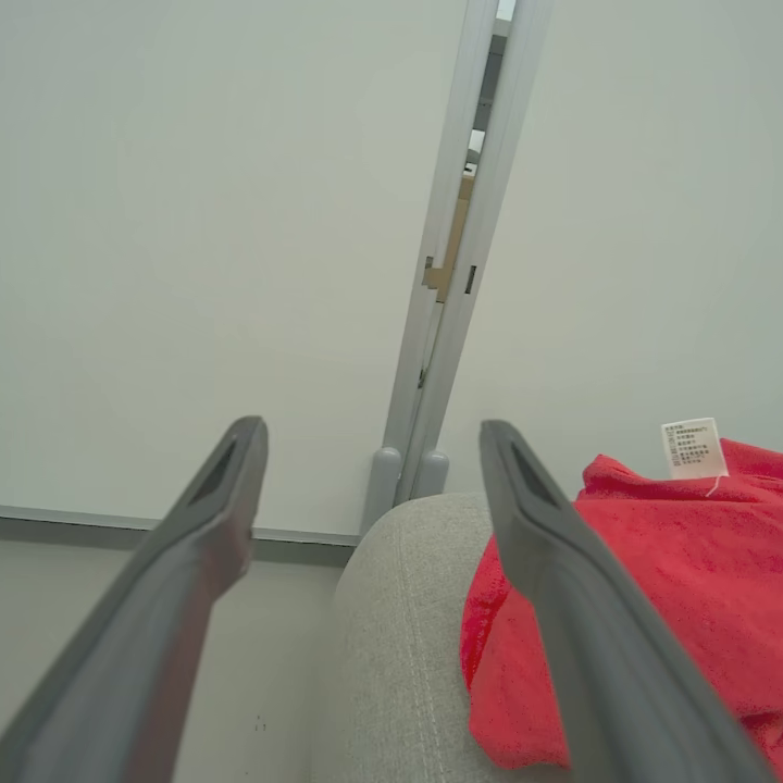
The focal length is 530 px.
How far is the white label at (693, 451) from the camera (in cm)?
26.5
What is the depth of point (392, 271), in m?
0.65
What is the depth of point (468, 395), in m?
0.72
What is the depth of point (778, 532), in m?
0.22
